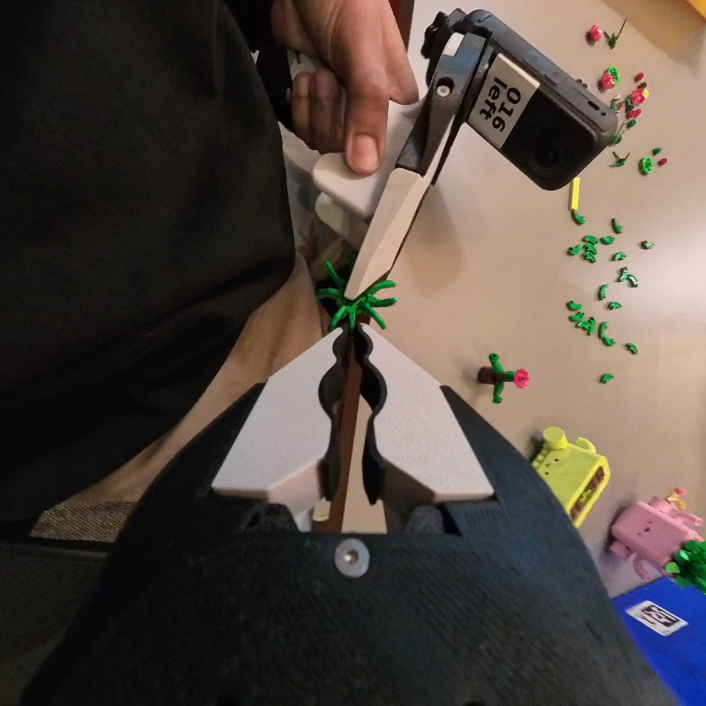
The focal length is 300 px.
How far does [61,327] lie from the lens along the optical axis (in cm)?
11.6

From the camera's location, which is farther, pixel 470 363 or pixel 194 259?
pixel 470 363

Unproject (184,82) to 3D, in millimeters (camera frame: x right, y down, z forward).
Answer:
(-71, -113, 124)

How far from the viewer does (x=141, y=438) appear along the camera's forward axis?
0.638 feet

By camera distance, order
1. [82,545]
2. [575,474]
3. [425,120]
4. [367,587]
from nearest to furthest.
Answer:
[367,587]
[425,120]
[82,545]
[575,474]

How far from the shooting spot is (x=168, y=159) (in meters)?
0.125

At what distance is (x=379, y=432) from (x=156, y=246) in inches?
4.97

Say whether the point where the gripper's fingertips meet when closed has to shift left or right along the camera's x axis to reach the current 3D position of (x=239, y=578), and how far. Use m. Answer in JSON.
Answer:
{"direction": "left", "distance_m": 0.018}

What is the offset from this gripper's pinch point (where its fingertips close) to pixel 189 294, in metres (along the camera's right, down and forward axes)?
(-0.082, -0.015, -0.005)

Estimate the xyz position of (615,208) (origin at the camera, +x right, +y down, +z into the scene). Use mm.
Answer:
(283, -156, 319)

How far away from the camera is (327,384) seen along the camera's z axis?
98mm

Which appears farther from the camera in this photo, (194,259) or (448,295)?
(448,295)

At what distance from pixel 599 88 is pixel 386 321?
35.0 cm

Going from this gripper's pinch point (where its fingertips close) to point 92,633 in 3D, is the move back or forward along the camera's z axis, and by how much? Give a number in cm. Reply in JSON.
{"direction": "back", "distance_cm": 10.8}

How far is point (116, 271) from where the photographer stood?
0.402 ft

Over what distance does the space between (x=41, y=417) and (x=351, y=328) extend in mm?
176

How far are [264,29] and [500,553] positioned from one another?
260 millimetres

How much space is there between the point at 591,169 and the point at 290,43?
313 millimetres

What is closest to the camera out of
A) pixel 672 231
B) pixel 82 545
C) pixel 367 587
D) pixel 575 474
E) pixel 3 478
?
pixel 367 587

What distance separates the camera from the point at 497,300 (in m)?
0.265

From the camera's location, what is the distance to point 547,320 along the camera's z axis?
0.286 meters

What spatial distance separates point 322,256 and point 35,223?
0.554 ft

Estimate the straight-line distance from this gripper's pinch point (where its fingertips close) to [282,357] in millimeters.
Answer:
106

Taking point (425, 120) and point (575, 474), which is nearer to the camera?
point (425, 120)

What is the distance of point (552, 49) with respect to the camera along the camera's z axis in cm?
28.5

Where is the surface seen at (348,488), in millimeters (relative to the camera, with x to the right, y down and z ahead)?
(-3, 100, 218)

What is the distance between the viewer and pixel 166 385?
0.196m
